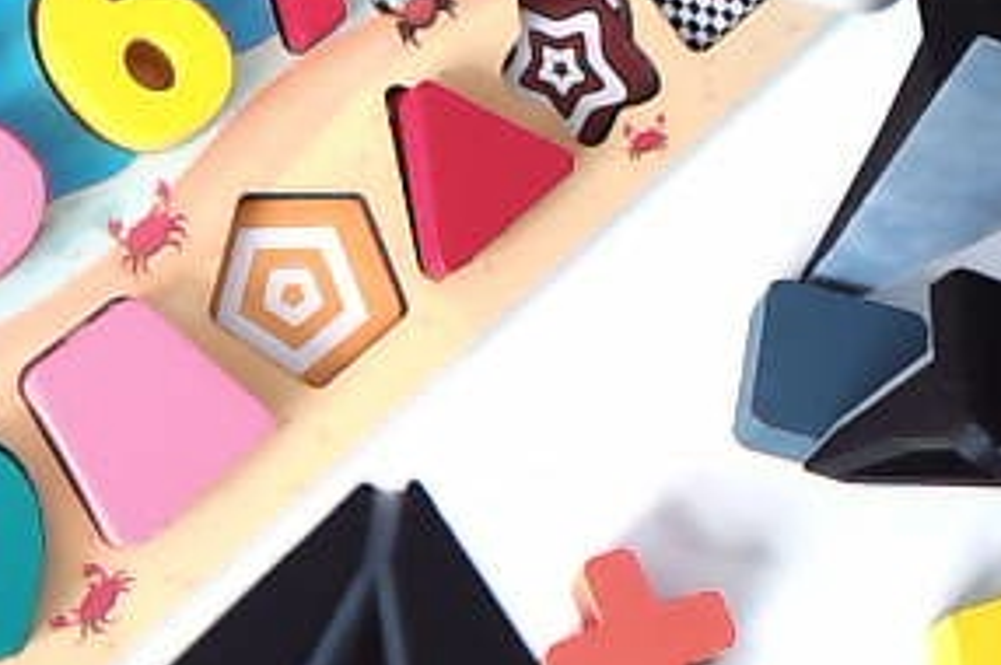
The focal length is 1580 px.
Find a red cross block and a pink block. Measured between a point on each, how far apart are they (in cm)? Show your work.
Red cross block: pixel (635, 652), depth ≈ 28.8 cm
Pink block: pixel (145, 421), depth ≈ 27.9 cm
Gap across the image ≈ 9.7 cm
Depth gap = 28.8 − 27.9 = 0.9 cm
Total distance = √(gap across the image² + depth gap²) = √(9.7² + 0.9²) = 9.7 cm
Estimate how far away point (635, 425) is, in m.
0.31
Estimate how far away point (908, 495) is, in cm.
31.9
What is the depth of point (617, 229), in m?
0.33
